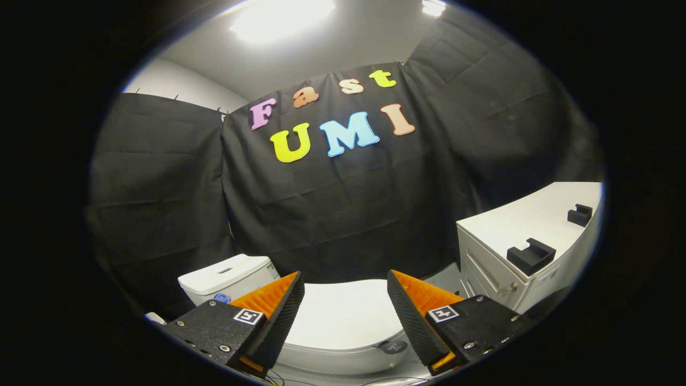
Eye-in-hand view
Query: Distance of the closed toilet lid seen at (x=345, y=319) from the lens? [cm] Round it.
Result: Depth: 35 cm.
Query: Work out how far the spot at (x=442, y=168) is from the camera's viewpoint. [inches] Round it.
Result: The depth is 42 in.
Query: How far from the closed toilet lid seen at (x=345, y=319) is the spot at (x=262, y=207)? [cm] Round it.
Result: About 107 cm.
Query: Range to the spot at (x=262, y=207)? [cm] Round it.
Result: Its depth is about 117 cm.
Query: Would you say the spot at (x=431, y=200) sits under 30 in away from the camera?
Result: Nope
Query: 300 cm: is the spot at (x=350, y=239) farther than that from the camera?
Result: Nope
